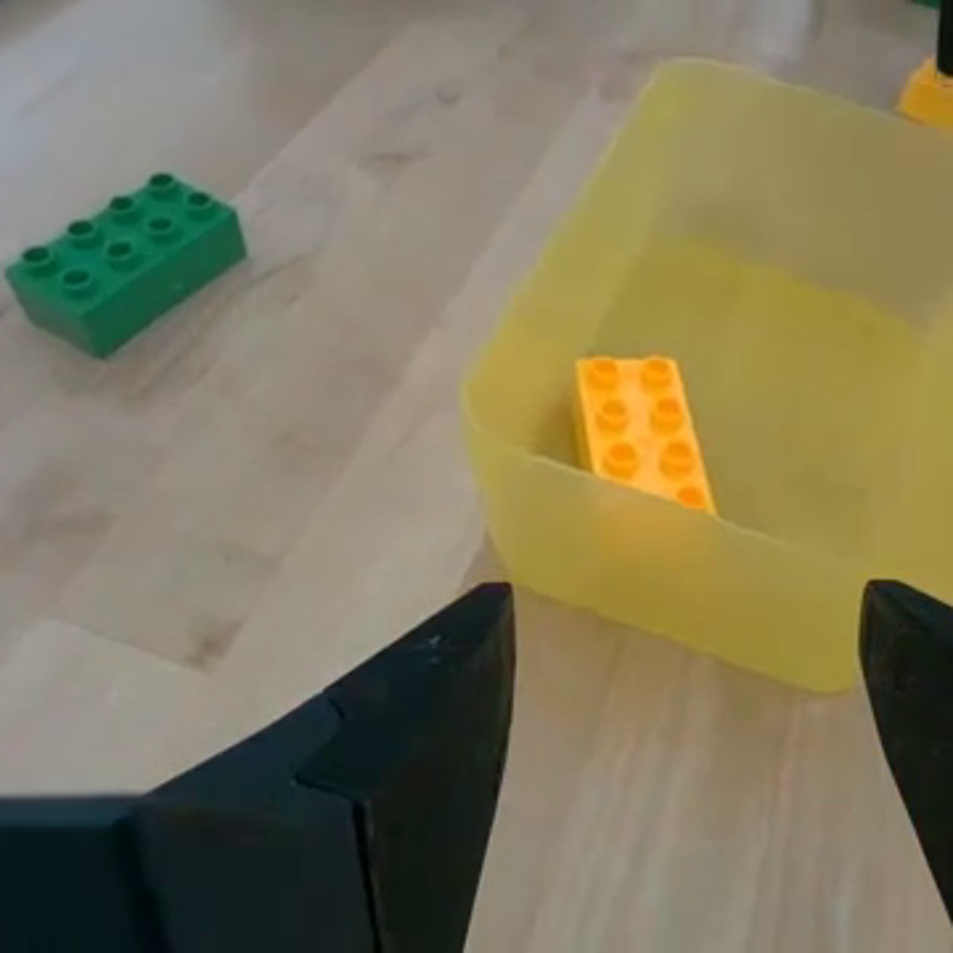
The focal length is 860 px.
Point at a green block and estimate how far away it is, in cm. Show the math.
Location: (136, 255)
Edges: (37, 324), (213, 197)
Size in the image = √((213 − 37)² + (324 − 197)²) = 217 px
Actual size ≈ 6.6 cm
Depth = focal length × actual size ÷ size in the image = 860 × 6.6 ÷ 217 = 26.2 cm
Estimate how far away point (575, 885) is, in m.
0.189
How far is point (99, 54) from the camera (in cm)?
35.1
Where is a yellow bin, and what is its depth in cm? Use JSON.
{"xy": [790, 247], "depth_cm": 31.4}
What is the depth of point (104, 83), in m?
0.341
